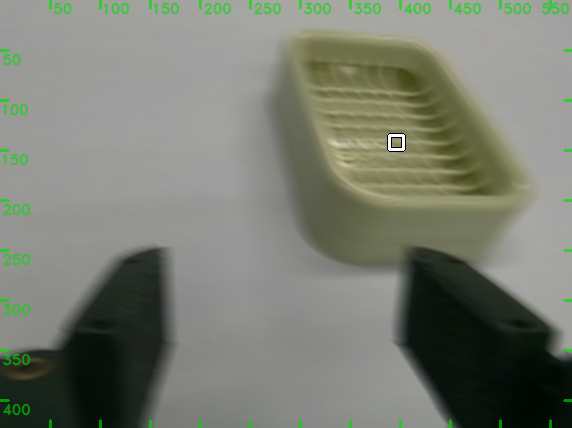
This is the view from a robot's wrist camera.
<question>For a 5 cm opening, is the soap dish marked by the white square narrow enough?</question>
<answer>No</answer>
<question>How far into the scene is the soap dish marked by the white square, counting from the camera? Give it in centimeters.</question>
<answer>20.8 cm</answer>
